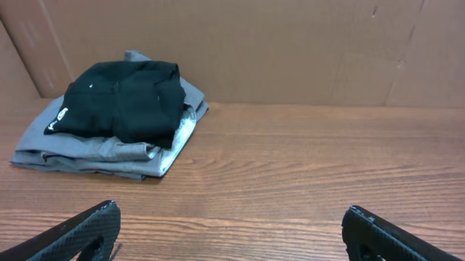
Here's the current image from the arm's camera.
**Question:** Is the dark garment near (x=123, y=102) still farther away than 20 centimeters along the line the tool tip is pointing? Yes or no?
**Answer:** Yes.

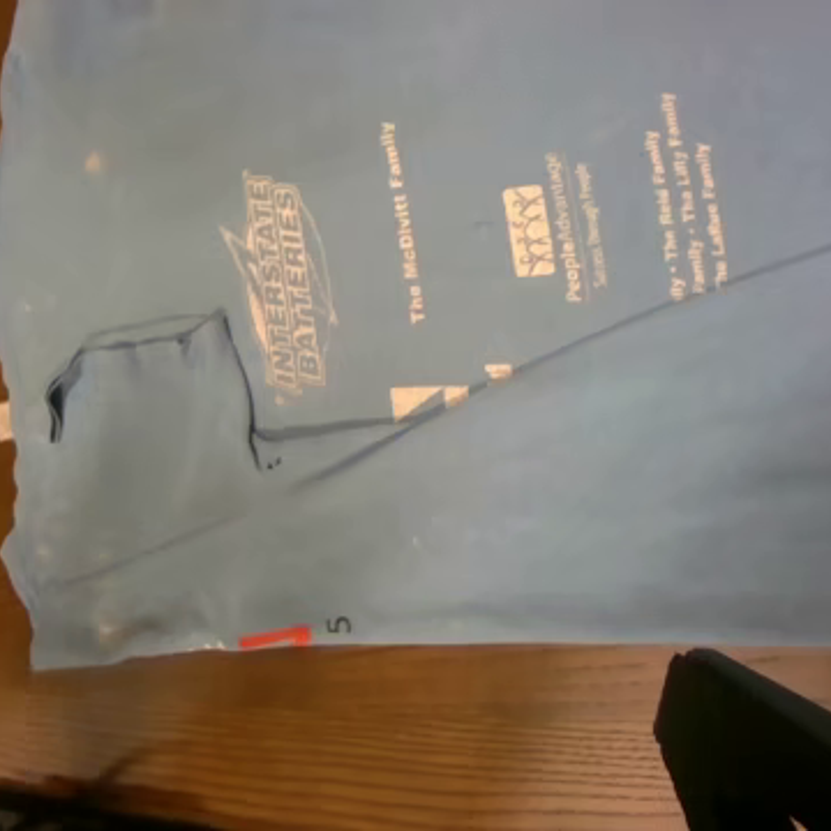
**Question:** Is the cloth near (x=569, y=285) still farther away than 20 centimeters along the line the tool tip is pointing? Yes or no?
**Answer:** Yes.

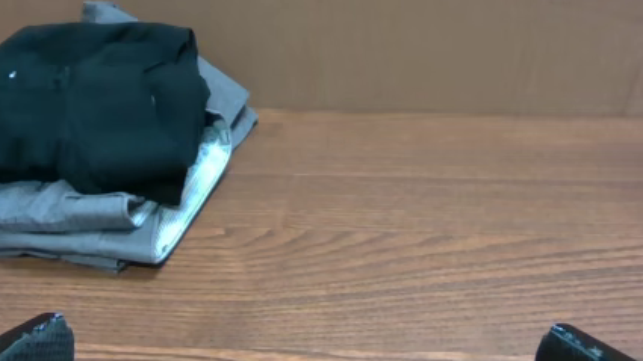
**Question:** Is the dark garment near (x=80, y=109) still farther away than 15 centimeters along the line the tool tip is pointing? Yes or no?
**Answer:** Yes.

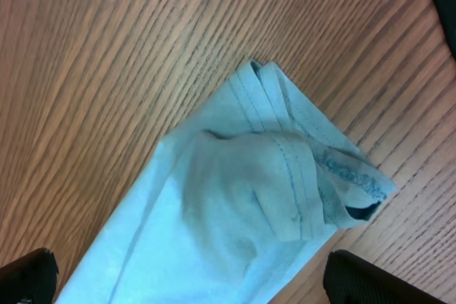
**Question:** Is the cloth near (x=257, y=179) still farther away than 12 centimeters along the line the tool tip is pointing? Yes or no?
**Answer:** No.

